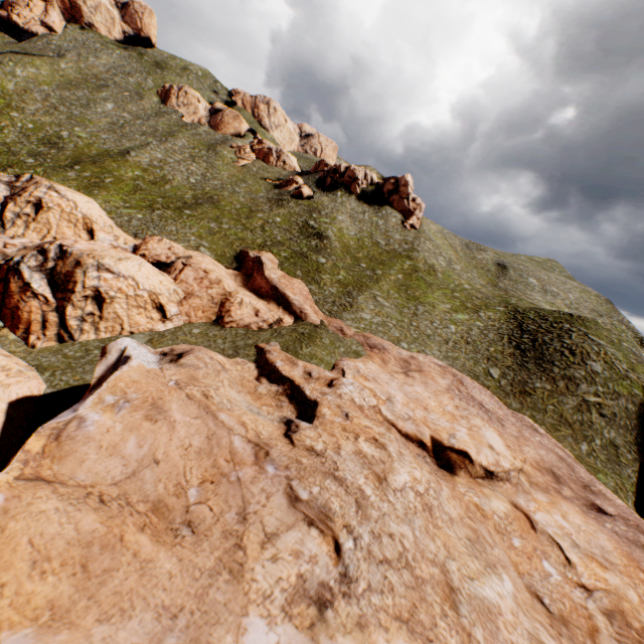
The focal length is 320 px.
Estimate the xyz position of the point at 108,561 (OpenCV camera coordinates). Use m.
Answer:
(-7.27, 8.16, 10.95)

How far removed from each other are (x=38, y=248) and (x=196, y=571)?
3032cm

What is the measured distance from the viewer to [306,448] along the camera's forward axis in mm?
16562

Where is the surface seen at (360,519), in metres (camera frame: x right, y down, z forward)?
(1.69, 8.64, 14.08)

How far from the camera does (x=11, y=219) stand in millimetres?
33250

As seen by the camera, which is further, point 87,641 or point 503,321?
point 503,321

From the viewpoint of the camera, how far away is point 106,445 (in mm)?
14609

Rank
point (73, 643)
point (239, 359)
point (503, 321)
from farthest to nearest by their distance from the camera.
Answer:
point (503, 321) > point (239, 359) > point (73, 643)

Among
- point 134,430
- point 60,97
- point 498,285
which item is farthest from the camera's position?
point 60,97

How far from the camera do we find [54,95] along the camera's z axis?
66938 mm

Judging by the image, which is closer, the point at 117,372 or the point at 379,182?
the point at 117,372

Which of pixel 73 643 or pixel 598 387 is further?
pixel 598 387

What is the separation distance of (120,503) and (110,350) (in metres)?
10.1

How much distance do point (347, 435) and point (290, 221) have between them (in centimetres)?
4572

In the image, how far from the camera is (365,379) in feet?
90.1

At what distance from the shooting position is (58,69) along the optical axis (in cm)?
7288

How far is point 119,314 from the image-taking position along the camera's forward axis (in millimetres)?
28672

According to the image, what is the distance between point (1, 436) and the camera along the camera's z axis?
18.9 m

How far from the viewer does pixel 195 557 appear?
1175cm

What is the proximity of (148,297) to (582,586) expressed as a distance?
36.2 meters

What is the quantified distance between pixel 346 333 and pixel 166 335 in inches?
691

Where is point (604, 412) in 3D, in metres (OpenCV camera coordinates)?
(27.86, 8.89, 31.78)

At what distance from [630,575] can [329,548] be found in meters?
17.3
